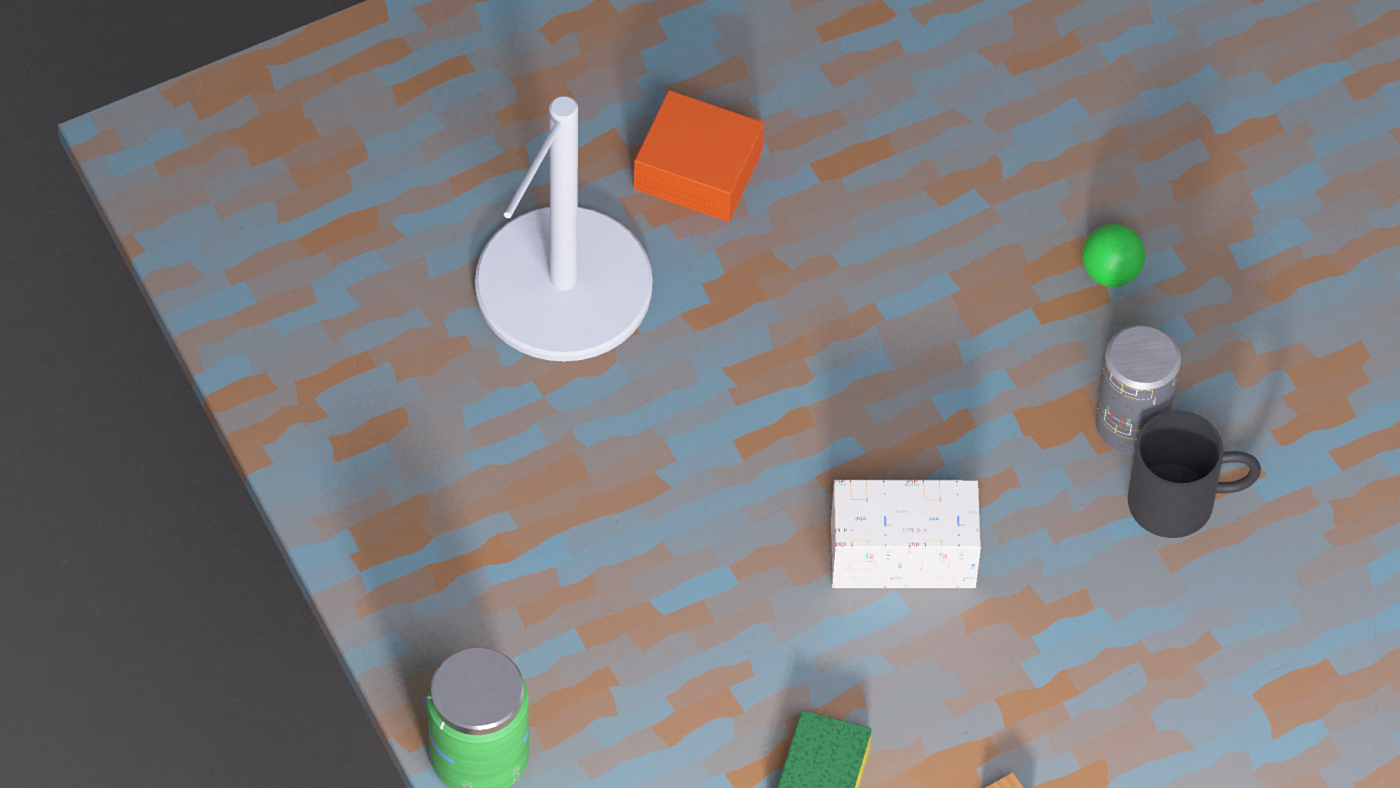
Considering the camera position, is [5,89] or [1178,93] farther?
[5,89]

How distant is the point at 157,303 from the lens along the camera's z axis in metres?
5.32

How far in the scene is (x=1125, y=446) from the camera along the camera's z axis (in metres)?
5.24

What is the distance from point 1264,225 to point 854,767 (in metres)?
0.69

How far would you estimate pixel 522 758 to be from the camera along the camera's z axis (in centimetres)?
505.6

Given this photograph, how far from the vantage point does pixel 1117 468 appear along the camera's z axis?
5.25 metres

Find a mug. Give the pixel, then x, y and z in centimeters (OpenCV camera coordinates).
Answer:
(1181, 473), at (42.7, 7.0, 524.6)

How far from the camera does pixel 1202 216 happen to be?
17.678ft

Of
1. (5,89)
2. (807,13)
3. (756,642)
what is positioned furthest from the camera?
(5,89)

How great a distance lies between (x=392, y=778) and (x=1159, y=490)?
4.019ft

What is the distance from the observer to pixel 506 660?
5.00 m

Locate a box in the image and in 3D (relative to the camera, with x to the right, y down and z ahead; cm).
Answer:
(905,533), at (17.8, 12.1, 512.9)

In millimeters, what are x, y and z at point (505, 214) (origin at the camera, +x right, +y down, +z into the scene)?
(-164, -151, 4985)

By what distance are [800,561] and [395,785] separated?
1013mm

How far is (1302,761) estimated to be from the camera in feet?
16.76

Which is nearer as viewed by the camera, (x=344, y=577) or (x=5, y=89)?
(x=344, y=577)

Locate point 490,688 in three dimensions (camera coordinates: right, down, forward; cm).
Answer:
(-17.6, 24.8, 498.6)

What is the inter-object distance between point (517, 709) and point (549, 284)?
1.640 feet

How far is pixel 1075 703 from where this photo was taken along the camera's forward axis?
5132mm
